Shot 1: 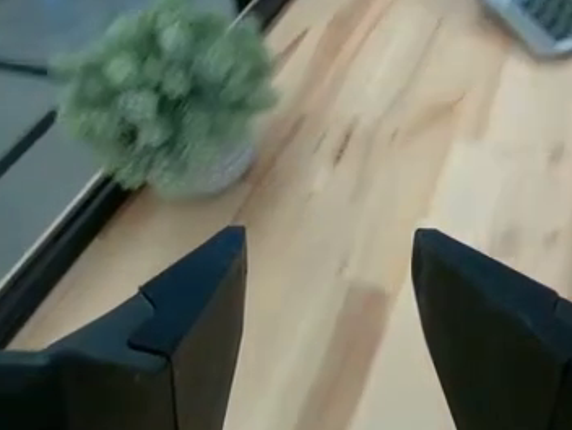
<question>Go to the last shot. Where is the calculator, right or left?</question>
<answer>right</answer>
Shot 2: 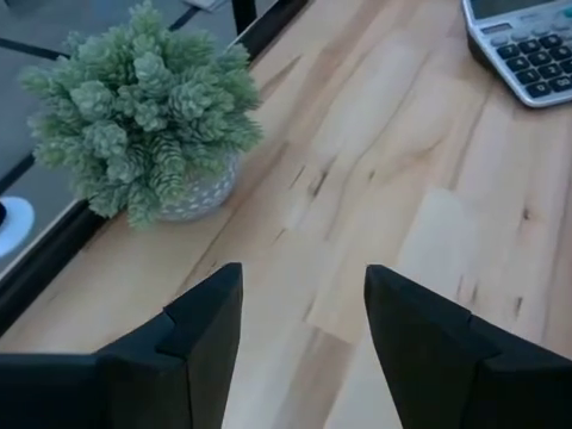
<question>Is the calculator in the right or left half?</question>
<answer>right</answer>
